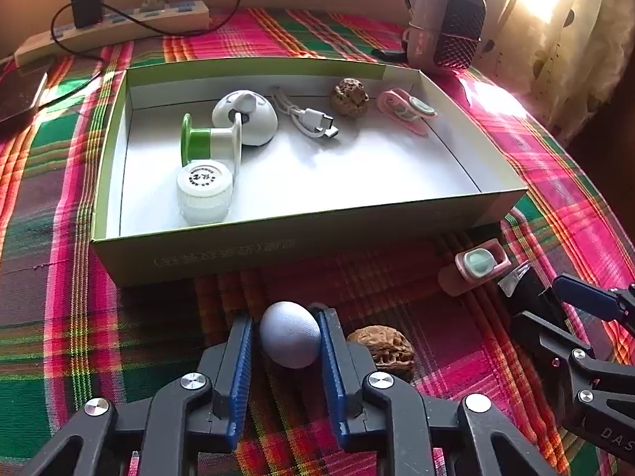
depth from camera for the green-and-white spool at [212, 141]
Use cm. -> 15.5 centimeters
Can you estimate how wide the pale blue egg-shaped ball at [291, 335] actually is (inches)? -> 0.8 inches
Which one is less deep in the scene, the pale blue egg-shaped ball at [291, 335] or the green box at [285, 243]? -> The pale blue egg-shaped ball
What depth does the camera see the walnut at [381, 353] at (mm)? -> 106 millimeters
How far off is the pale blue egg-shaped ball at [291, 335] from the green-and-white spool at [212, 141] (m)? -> 0.104 meters
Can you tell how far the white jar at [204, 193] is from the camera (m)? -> 0.139 meters
